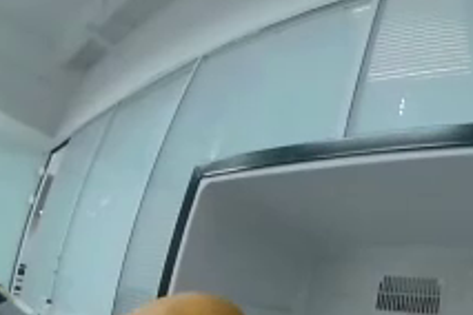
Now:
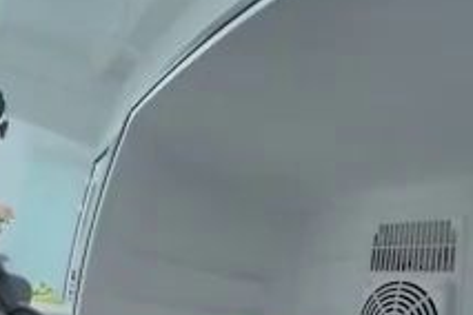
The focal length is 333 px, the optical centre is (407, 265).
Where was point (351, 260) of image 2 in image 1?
[361, 300]
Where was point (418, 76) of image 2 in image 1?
[437, 206]
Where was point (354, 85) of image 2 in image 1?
[395, 203]
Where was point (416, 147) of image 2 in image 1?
[421, 232]
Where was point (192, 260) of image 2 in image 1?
[242, 297]
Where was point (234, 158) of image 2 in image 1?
[281, 221]
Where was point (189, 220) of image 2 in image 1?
[242, 266]
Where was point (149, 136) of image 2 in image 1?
[218, 200]
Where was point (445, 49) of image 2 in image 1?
[458, 199]
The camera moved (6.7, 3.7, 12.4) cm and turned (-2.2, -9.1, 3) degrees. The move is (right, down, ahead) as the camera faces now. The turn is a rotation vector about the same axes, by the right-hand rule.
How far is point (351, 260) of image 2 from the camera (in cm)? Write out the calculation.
In image 1: (361, 300)
Lens distortion: small
Corrected for the turn = (361, 300) rotated by (2.2, 9.1, -3) degrees = (416, 288)
Disparity in x = 416 - 351 = 65 px
Pixels from centre = 416 - 407 = 9 px
Depth = (focal length * move right - pixels from centre * move ahead) / disparity = (333 * 6.7 - 9 * 12.4) / 65 = (2231.1 - 111.6) / 65 = 2119.5 / 65 = 32.6 cm
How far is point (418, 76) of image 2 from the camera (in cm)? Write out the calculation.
In image 1: (437, 206)
Lens distortion: too large to triangulate
Depth by eye ≈ 17.4 cm
